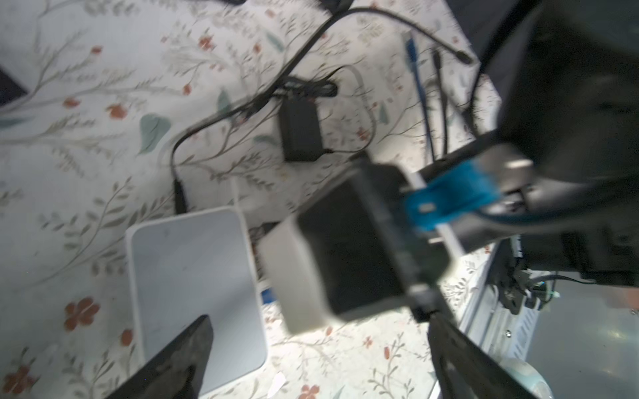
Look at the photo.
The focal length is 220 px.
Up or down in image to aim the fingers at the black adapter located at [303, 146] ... up
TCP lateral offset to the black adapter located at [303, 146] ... 0.012 metres to the left
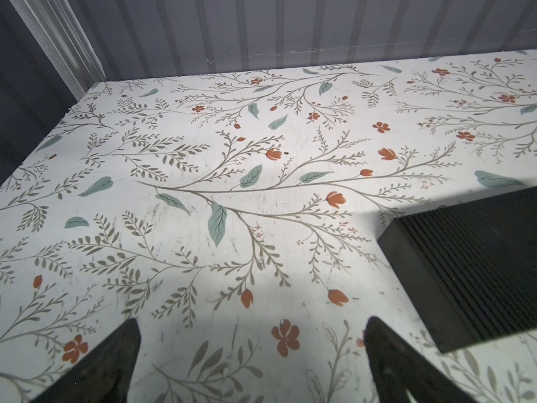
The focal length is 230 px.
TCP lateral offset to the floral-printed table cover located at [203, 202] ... 0.040 metres to the left
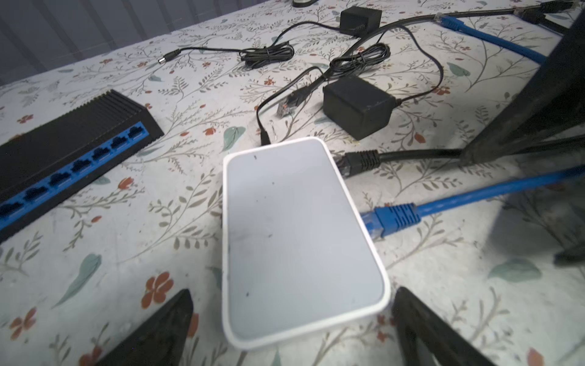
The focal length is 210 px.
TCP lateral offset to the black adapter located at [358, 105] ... 0.053 metres to the right
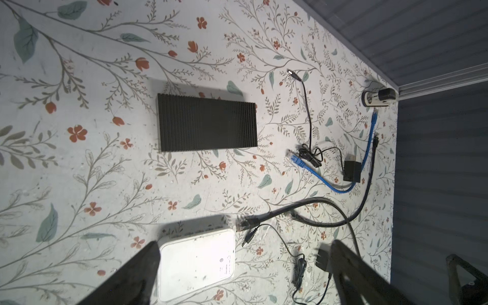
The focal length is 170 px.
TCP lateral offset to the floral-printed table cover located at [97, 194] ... 0.164 metres to the left
